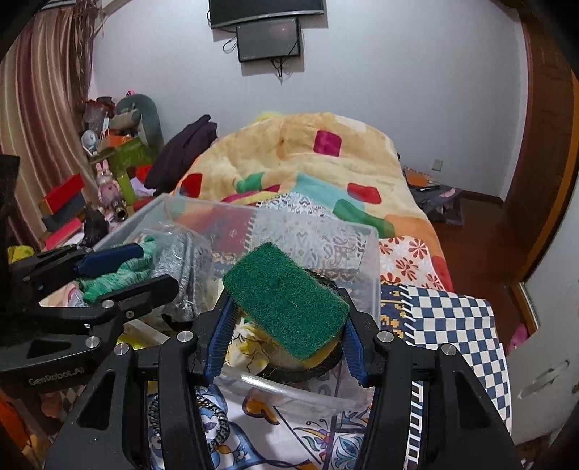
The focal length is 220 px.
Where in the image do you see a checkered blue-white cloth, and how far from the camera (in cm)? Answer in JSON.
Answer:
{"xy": [460, 325], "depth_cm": 17.2}

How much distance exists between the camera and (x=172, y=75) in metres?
1.17

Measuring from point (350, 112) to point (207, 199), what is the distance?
3.786 ft

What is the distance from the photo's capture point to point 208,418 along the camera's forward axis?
122 mm

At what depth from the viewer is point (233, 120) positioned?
1400 mm

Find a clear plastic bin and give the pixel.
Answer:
(366, 267)

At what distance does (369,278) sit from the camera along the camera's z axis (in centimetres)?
16.0

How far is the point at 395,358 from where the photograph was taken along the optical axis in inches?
2.48

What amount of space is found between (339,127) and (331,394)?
0.73 meters

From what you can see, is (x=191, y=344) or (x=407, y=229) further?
(x=407, y=229)

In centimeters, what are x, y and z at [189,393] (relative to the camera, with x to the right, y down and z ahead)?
(-2.8, 4.6, 5.1)

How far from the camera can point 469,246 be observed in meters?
1.03

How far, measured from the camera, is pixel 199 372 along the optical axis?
6.3 centimetres

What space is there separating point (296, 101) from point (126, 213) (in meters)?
1.20

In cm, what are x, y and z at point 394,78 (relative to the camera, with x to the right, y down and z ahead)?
(71.5, -103.4, 102.6)

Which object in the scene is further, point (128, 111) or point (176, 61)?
point (128, 111)

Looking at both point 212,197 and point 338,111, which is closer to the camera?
point 212,197

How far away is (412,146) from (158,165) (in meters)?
1.57

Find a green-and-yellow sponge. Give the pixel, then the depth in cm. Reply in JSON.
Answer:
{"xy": [285, 300], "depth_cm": 9.8}

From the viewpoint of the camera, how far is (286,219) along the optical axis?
0.989ft
